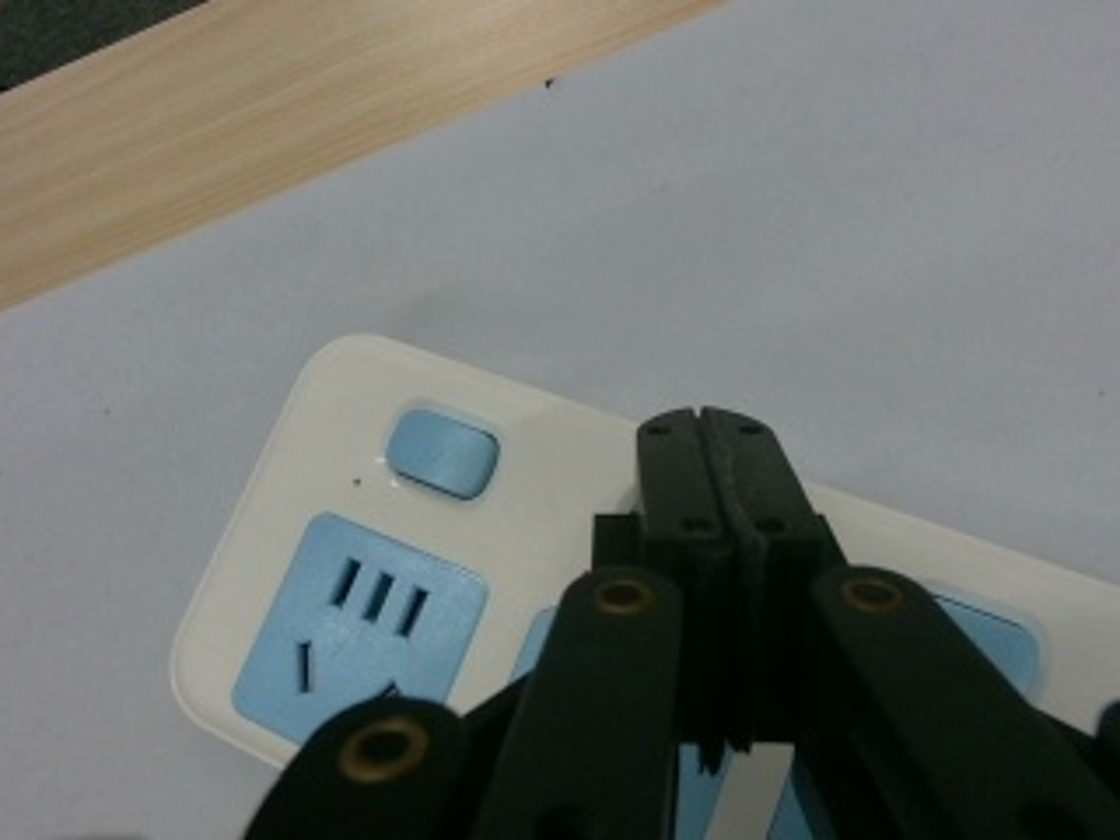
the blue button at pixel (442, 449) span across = 0.4 inches.
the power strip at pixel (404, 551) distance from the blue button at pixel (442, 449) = 0.7 inches.
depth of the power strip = 4.8 inches.
